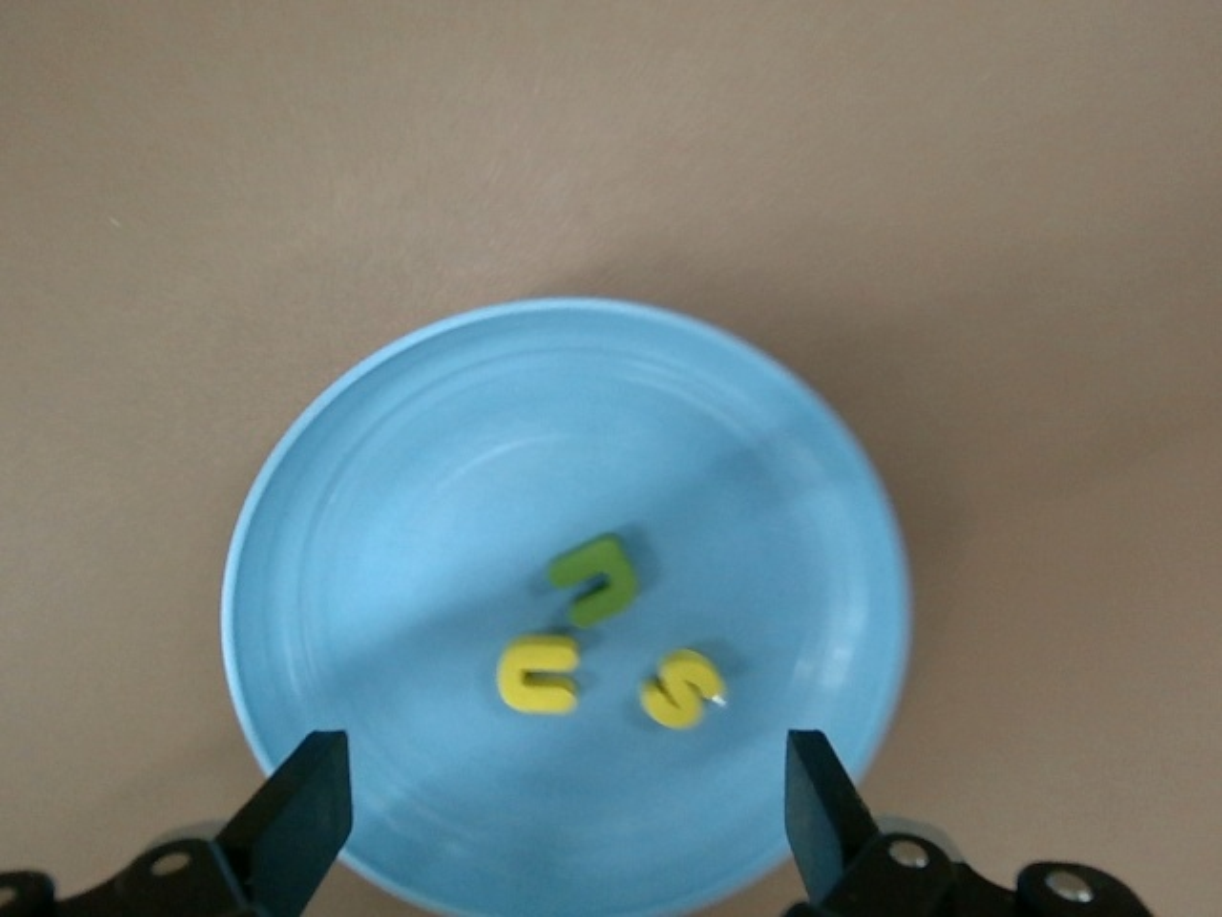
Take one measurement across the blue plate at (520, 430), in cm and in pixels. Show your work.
Actual size: about 19.5 cm
Edge pixels: (224, 608), (905, 608)
Apparent size = 905 - 224 = 681 px
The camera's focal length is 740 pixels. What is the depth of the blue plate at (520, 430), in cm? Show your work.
Distance = focal length * actual size / apparent size = 740 * 19.5 / 681 = 21.2 cm
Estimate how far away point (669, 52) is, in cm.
20.7
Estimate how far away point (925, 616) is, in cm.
24.8
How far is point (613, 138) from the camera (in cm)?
21.1
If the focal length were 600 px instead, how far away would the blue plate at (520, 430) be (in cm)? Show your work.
Distance = focal length * actual size / apparent size = 600 * 19.5 / 681 = 17.2 cm
